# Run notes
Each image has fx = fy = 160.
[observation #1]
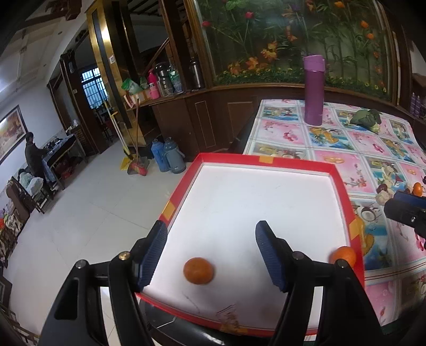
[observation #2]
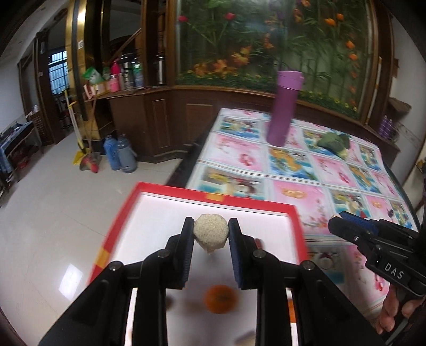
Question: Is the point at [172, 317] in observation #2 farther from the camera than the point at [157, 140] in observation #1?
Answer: no

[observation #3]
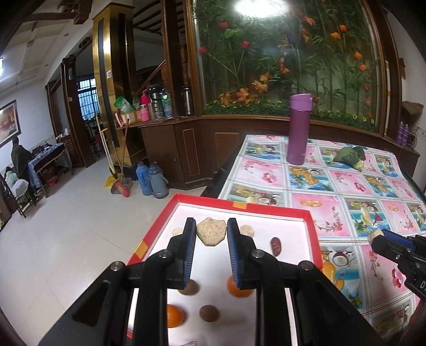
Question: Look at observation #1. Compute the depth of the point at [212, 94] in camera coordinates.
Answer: approximately 1.35 m

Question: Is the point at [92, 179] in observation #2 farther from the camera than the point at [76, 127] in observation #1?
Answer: no

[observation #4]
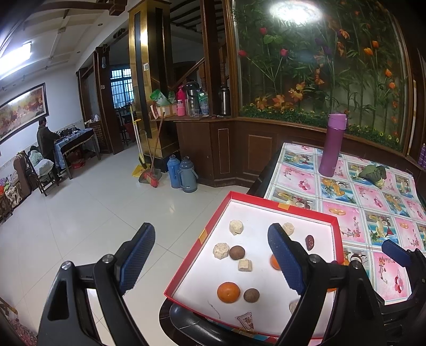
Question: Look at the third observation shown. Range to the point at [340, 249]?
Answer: approximately 0.20 m

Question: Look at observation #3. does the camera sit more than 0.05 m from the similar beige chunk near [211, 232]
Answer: yes

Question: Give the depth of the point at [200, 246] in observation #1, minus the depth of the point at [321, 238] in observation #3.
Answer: -0.04 m

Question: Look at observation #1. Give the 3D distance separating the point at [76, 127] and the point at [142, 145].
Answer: approximately 2.28 m

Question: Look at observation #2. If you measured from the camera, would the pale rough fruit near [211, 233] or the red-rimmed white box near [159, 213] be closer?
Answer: the pale rough fruit

